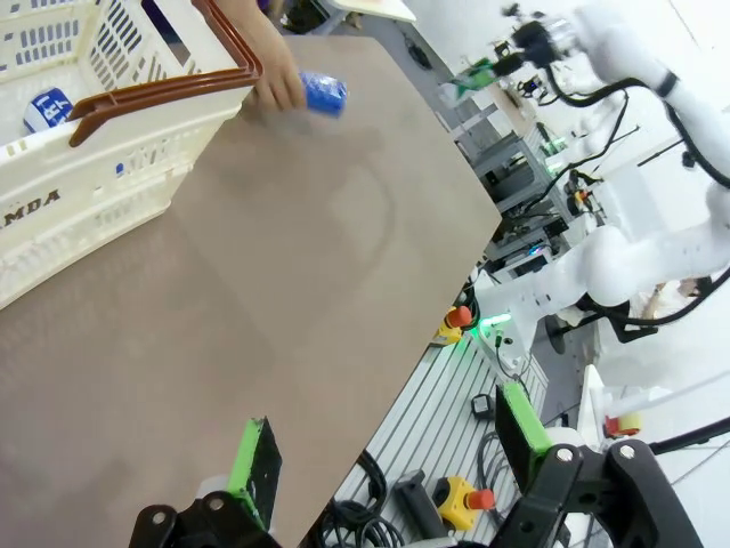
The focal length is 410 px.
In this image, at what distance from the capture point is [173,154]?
28.7 centimetres

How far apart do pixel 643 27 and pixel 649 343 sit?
2.408 meters

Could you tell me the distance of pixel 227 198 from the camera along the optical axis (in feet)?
1.468

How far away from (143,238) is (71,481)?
0.236m

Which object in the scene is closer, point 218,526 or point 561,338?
point 218,526

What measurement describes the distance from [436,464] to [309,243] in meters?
0.463

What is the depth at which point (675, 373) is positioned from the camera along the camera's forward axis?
221.7 cm

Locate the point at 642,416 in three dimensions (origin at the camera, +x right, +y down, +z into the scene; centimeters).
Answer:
(69.5, 31.0, 87.3)

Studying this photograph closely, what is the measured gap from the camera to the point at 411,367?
0.572 metres

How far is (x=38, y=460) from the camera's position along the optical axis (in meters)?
0.228

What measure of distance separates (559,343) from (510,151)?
144.9cm

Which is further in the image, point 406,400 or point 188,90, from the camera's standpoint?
point 406,400

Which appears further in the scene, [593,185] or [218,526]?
[593,185]

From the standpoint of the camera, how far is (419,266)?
26.27 inches

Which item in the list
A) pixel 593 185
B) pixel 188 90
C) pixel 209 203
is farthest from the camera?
pixel 593 185

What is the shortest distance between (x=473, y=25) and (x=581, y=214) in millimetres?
1978

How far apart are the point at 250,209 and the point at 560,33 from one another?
0.616 m

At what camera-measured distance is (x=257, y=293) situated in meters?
0.437

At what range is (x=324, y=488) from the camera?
0.410 meters

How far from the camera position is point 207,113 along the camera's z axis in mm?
261

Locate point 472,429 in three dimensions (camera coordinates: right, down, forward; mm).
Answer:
(209, 280, 813)

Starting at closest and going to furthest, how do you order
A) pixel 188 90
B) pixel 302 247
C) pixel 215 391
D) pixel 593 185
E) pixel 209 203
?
pixel 188 90, pixel 215 391, pixel 209 203, pixel 302 247, pixel 593 185

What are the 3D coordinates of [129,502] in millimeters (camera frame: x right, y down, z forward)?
(-202, 172, 271)
